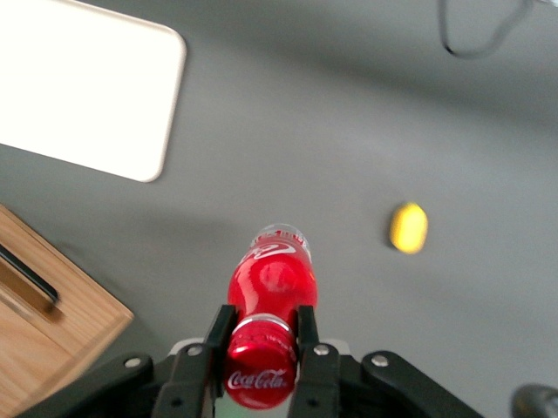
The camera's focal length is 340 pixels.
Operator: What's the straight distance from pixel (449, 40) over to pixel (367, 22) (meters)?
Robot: 0.143
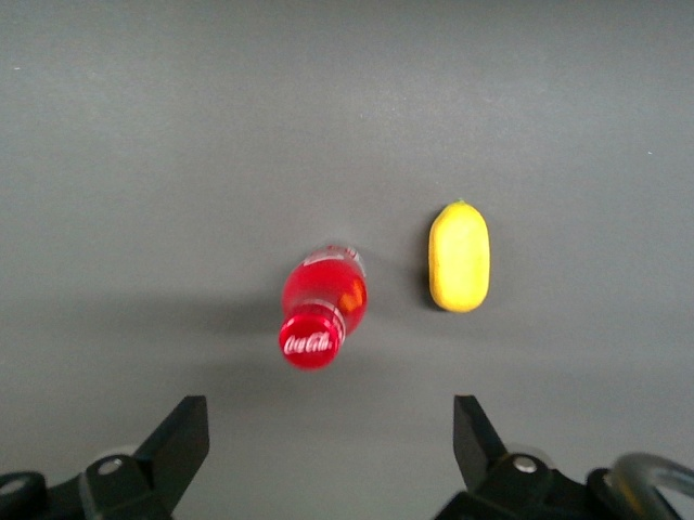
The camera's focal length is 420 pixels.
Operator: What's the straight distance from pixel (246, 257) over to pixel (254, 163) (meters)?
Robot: 0.080
